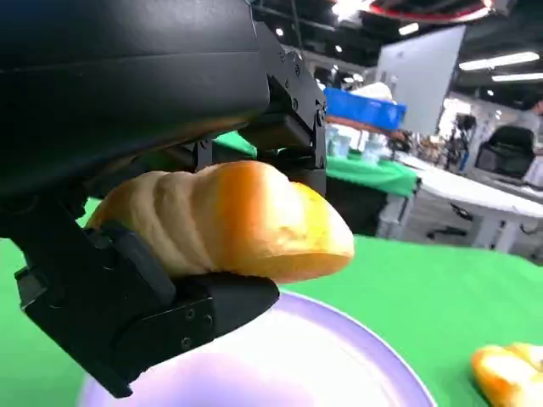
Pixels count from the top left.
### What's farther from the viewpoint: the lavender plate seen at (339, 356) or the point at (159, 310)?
lavender plate seen at (339, 356)

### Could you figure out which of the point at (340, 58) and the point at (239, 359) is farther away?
point at (340, 58)

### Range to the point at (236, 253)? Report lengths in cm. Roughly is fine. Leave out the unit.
10

